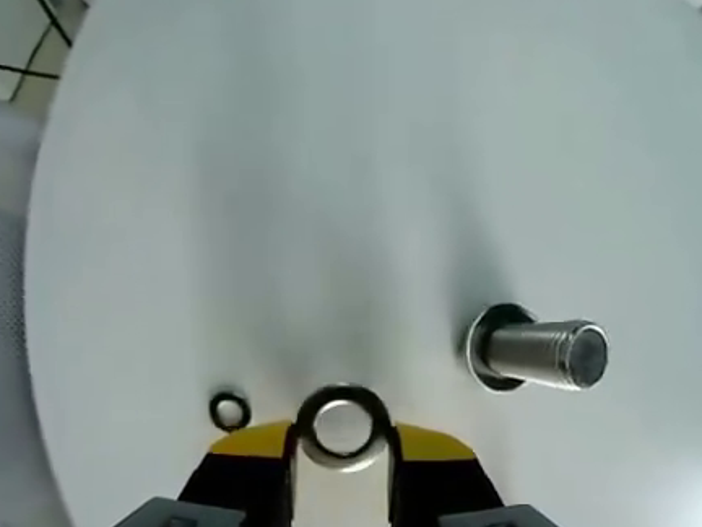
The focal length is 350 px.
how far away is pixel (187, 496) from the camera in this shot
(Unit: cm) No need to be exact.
6
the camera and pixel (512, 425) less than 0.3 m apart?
Yes
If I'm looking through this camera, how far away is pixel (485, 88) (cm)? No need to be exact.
16
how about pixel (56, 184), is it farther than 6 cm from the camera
Yes
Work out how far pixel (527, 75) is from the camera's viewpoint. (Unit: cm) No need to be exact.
16
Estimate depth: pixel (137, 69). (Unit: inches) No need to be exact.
6
